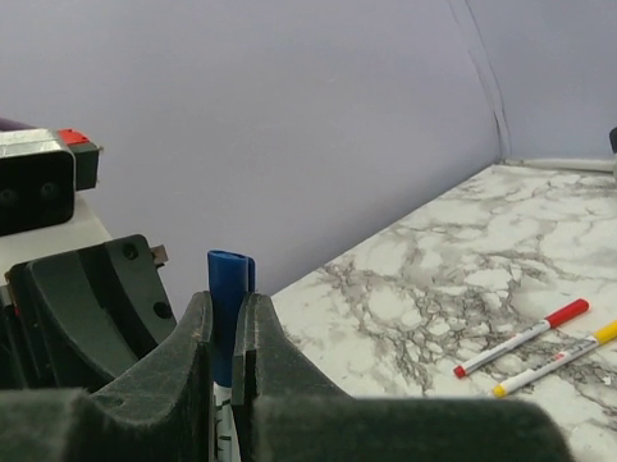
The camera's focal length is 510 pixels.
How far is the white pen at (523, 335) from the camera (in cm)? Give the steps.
Actual span ~ 14.3 cm
Edges: (454, 373), (586, 302)
Apparent span = sqrt((586 - 454)**2 + (373 - 302)**2) = 150 px
Distance = focal length * actual span / apparent span = 510 * 14.3 / 150 = 48.6 cm
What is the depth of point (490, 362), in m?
0.47
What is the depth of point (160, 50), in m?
0.71
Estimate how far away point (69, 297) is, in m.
0.21
